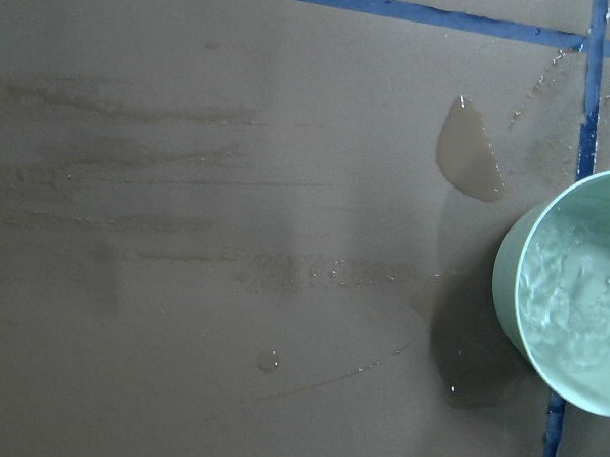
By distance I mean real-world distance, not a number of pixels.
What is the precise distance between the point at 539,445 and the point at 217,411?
184 mm

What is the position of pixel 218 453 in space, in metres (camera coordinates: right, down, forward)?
(-0.045, 0.119, 0.252)

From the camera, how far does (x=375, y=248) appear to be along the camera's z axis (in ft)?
0.856

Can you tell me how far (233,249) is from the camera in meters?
0.253

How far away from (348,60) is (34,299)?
0.205 metres

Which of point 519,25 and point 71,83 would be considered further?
point 519,25

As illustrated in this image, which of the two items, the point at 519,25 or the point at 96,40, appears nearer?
the point at 96,40

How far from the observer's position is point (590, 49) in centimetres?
27.5

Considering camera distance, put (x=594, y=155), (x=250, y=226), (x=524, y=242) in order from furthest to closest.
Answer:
1. (x=594, y=155)
2. (x=250, y=226)
3. (x=524, y=242)

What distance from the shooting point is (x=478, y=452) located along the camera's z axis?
267 millimetres

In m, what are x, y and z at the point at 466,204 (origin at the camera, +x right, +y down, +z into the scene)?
(0.091, -0.014, 0.267)

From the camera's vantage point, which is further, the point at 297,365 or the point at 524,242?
the point at 297,365

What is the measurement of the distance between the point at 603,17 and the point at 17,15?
32.3cm

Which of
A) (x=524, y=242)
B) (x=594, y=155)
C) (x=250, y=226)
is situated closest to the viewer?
(x=524, y=242)

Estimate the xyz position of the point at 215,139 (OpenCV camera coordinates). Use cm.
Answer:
(-4.7, -4.7, 25.2)

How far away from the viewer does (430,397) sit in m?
0.264

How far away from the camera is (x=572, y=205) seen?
263 millimetres

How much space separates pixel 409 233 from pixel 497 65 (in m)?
0.109

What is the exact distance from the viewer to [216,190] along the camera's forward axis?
0.826ft

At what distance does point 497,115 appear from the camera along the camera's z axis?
0.269 meters

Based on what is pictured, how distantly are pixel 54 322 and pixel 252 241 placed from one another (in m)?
0.107

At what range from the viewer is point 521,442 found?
0.270m

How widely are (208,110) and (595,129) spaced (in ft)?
0.727
